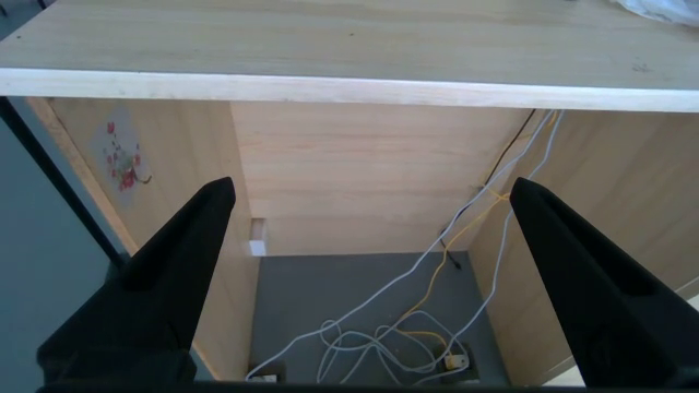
[request] distance camera the spot at pixel (163, 181)
A) 0.484 m
B) 0.305 m
[reply] A
[request] what's the real distance the spot at pixel (163, 162) to the spot at pixel (658, 64)
A) 0.300 m
B) 0.557 m
[reply] B
[request] Estimate how far from the lens the spot at pixel (469, 243) is.
A) 4.206 m
B) 0.809 m
C) 2.428 m
D) 1.401 m
[reply] D
